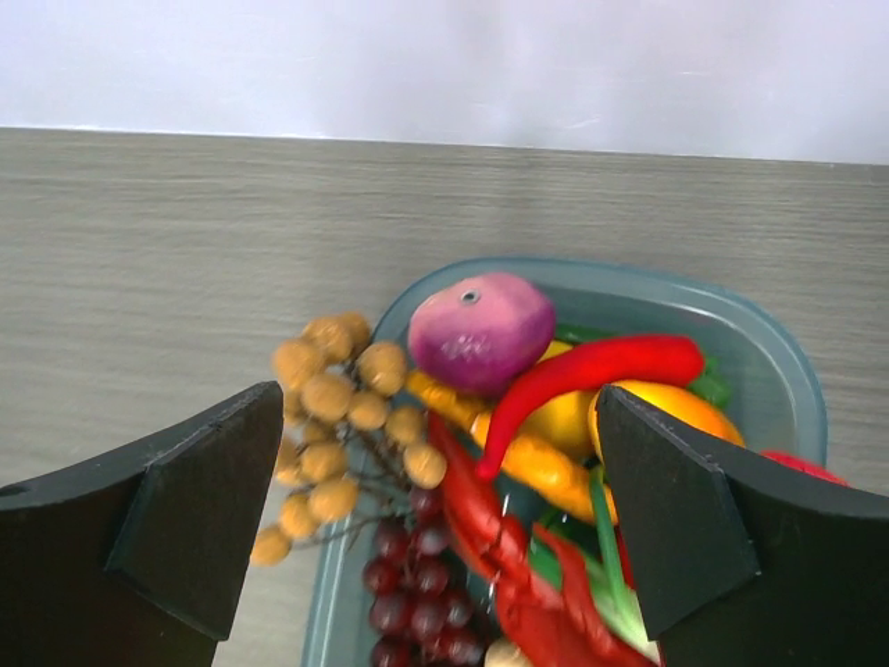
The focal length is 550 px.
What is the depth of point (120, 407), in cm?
42.2
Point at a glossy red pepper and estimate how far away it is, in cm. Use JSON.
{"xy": [668, 360], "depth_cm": 29.6}
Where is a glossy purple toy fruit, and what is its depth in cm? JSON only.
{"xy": [482, 330], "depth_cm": 25.5}
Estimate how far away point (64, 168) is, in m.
0.456
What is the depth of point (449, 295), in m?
0.269
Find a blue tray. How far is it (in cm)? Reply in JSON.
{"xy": [779, 413], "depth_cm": 29.3}
